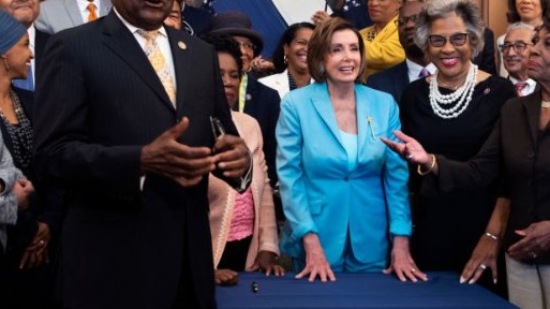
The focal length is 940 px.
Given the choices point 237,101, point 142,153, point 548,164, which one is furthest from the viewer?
point 237,101

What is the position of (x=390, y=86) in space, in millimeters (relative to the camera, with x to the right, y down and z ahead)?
(587, -345, 4722)

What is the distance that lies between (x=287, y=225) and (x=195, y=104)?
1.11 m

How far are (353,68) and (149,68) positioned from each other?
3.95 ft

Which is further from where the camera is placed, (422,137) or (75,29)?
(422,137)

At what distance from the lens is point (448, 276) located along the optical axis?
3452 mm

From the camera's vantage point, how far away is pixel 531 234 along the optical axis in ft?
10.3

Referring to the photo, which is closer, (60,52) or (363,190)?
(60,52)

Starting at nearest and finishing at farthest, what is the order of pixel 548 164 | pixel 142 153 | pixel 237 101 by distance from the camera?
1. pixel 142 153
2. pixel 548 164
3. pixel 237 101

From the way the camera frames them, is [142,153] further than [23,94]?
No

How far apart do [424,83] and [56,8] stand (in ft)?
7.89

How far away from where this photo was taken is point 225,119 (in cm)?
290

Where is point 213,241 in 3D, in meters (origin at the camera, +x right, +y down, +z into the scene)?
(-0.23, 0.33, 3.57)

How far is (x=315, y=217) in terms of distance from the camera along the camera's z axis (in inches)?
141

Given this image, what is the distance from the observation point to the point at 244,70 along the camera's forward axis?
4.76 metres

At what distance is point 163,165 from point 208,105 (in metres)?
0.41

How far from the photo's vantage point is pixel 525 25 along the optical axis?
16.0 ft

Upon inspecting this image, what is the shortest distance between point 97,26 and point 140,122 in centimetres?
32

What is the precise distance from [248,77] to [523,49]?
56.0 inches

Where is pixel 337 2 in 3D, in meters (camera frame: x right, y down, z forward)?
(0.48, -1.17, 7.18)

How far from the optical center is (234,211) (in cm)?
376

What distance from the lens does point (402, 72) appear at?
4812 mm

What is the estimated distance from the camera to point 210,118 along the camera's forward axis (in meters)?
2.75
